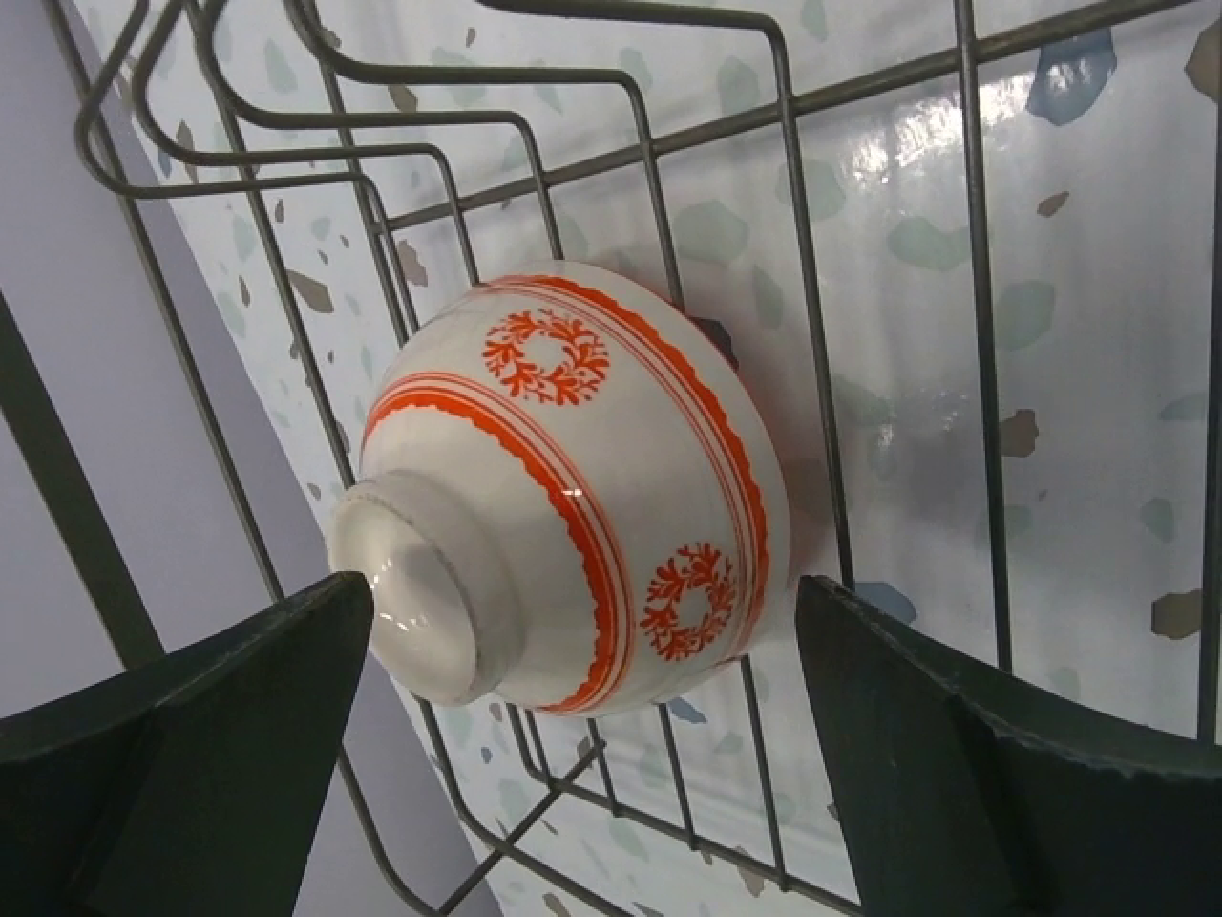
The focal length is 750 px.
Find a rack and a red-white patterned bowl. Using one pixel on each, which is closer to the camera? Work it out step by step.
Rack: pixel (969, 46), depth ≈ 11.7 cm
Red-white patterned bowl: pixel (562, 524), depth ≈ 13.7 cm
Depths: 11.7 < 13.7
Closer: rack
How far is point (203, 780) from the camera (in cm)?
8.7
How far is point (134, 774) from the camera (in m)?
0.075
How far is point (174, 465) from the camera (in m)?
0.355
